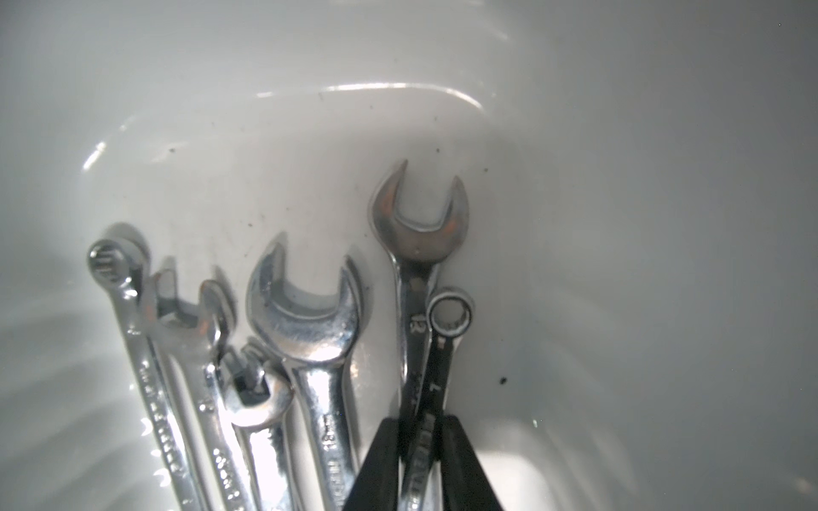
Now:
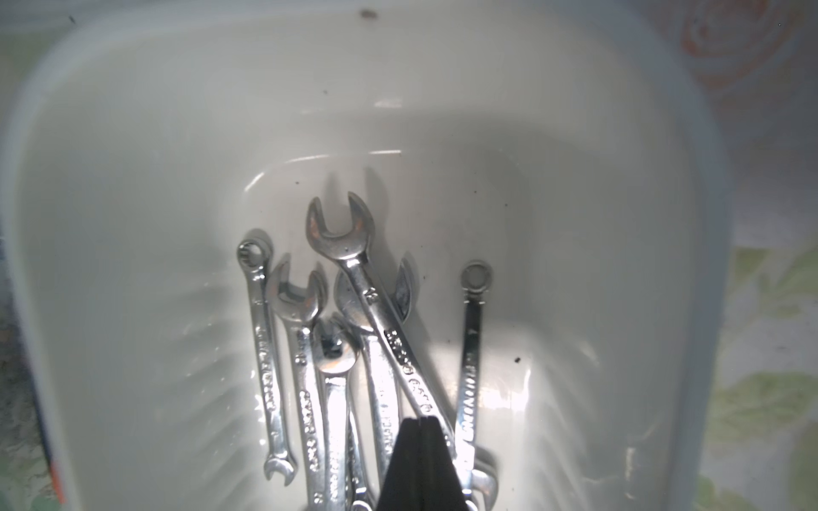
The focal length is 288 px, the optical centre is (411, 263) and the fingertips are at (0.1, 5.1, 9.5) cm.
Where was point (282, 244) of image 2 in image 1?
[162, 243]
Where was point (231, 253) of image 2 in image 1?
[79, 262]
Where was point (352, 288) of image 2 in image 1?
[273, 302]
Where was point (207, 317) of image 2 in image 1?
[57, 356]
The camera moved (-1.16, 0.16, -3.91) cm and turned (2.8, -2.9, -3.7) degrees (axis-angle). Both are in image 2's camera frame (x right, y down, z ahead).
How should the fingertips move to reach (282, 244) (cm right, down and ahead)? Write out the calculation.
Same point in image 1: (162, 243)
Lens distortion: small
With the camera's turn undone = (162, 243) rotated by (-2.8, 2.9, 3.7) degrees = (188, 243)
Disparity in x = 188 - 282 = -94 px
Pixels from centre = 188 - 411 = -223 px
Depth = (focal length · move right - pixels from centre · move ahead) / disparity = (288 · (-1.16) - (-223) · (-3.91)) / (-94) = (-334.08 - 871.93) / (-94) = -1206.01 / (-94) = 12.8 cm
Right of the camera = (x - centre x) · depth / focal length = (282 - 411) · 12.8 / 288 = -5.7 cm
Down from the camera = (y - centre y) · depth / focal length = (244 - 263) · 12.8 / 288 = -0.8 cm
From the fingertips = (right, down, depth) - fingertips = (-5.7, -0.8, 12.8) - (0.1, 5.1, 9.5) = (-5.8, -5.9, 3.3) cm
Is that point where the fingertips would close? no
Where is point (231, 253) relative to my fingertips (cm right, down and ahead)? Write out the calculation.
Same point in image 1: (79, 262)
Lens distortion: small
With the camera's turn undone = (79, 262) rotated by (-2.8, 2.9, 3.7) degrees = (112, 256)
Disparity in x = 112 - 231 = -119 px
Pixels from centre = 112 - 411 = -299 px
Depth = (focal length · move right - pixels from centre · move ahead) / disparity = (288 · (-1.16) - (-299) · (-3.91)) / (-119) = (-334.08 - 1169.09) / (-119) = -1503.17 / (-119) = 12.6 cm
Right of the camera = (x - centre x) · depth / focal length = (231 - 411) · 12.6 / 288 = -7.9 cm
Down from the camera = (y - centre y) · depth / focal length = (253 - 263) · 12.6 / 288 = -0.4 cm
From the fingertips = (right, down, depth) - fingertips = (-7.9, -0.4, 12.6) - (0.1, 5.1, 9.5) = (-8.0, -5.5, 3.1) cm
Is that point where the fingertips would close? no
